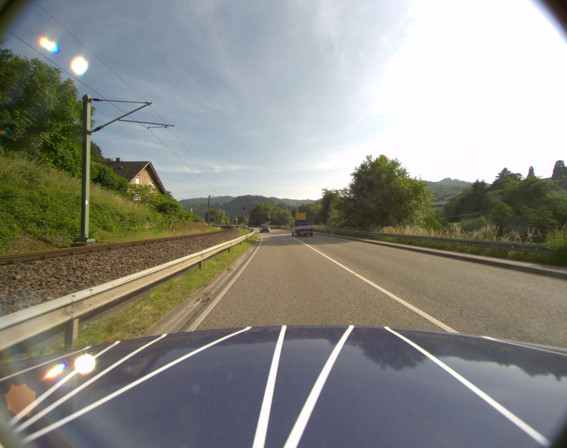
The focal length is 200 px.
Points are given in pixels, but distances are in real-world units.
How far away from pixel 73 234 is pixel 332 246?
15968 millimetres

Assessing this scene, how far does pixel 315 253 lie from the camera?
11428 millimetres

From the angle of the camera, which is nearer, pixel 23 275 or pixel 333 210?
pixel 23 275

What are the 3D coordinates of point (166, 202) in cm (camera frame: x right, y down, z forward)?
(-1688, -333, 2839)

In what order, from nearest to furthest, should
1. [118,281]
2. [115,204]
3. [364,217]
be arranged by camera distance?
[118,281] < [115,204] < [364,217]

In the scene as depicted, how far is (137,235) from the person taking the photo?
17.9 m

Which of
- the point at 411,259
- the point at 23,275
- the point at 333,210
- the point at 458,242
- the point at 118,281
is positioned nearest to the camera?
the point at 23,275

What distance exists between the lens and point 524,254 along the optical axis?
687 cm

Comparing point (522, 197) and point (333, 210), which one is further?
point (522, 197)

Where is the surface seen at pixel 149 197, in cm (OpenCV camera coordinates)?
(-1990, -415, 2930)

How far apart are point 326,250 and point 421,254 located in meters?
5.01

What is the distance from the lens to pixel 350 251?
1193 cm

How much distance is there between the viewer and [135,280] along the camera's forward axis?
17.3 feet

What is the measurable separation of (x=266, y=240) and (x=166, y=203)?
17.0m

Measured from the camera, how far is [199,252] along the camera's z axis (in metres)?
10.4

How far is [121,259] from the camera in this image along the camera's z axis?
6090 millimetres

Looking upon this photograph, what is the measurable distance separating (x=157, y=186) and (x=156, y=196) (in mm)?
6955

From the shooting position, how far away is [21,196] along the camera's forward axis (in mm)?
9870

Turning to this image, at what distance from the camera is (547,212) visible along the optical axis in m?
53.7

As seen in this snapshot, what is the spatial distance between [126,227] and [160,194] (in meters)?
14.5

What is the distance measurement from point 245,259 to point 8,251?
368 inches

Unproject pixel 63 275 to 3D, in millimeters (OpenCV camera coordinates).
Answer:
(-4783, 1063, 4313)

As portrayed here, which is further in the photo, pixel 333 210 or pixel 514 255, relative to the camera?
pixel 333 210
